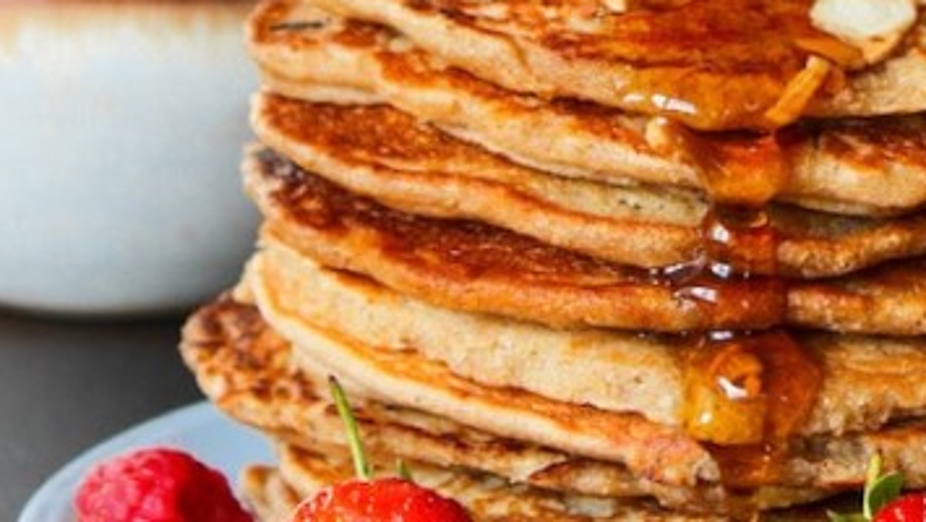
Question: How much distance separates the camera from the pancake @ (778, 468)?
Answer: approx. 51.9 cm

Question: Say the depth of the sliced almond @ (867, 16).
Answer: approx. 53.4 cm

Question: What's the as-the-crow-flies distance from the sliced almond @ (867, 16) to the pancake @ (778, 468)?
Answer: approx. 5.3 cm

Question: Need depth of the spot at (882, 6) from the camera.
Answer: approx. 53.5 cm

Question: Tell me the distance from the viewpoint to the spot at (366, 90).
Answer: approx. 54.6 cm

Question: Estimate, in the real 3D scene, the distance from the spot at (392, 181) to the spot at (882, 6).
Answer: approx. 6.0 cm

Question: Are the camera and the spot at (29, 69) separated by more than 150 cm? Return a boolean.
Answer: false

